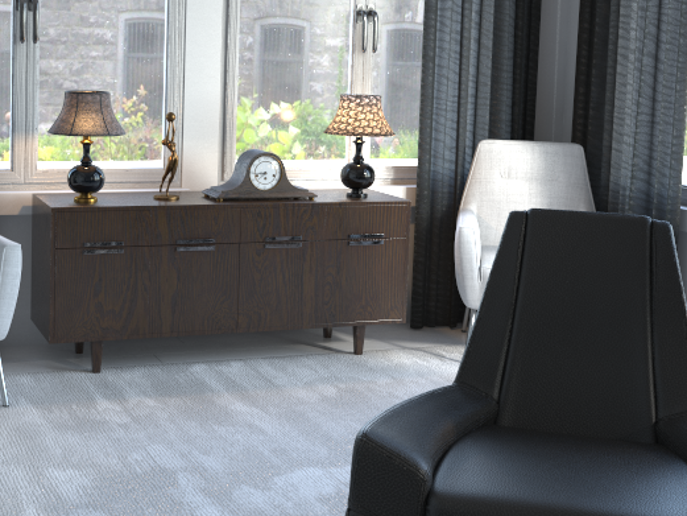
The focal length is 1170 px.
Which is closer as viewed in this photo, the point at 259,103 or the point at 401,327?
the point at 259,103

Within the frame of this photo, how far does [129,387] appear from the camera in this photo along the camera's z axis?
13.2ft

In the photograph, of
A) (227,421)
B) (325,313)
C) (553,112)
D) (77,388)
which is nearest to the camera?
(227,421)

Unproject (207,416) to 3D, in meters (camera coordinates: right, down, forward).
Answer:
(-0.44, 0.50, 3.77)

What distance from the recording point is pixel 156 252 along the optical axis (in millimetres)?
4153

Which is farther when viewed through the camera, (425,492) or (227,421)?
(227,421)

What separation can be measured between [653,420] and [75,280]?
2.12 m

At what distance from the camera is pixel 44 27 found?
4336mm

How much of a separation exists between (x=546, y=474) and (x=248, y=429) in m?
1.46

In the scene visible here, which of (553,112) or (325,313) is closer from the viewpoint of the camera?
(325,313)

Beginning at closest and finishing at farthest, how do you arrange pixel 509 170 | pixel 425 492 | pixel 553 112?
pixel 425 492
pixel 509 170
pixel 553 112

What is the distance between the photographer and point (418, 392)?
418 centimetres

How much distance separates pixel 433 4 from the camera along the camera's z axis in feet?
15.8

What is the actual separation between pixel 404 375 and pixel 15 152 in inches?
66.2

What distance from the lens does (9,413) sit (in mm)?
3678

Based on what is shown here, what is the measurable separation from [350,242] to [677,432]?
6.62ft

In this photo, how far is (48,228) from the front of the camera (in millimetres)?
4024

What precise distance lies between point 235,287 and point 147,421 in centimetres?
78

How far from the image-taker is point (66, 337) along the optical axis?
160 inches

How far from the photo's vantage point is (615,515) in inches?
87.7

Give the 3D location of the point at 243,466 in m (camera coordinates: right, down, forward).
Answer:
(-0.28, 0.58, 3.34)

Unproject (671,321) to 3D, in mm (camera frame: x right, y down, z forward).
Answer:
(730, 137, 2727)

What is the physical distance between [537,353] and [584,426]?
0.19 m
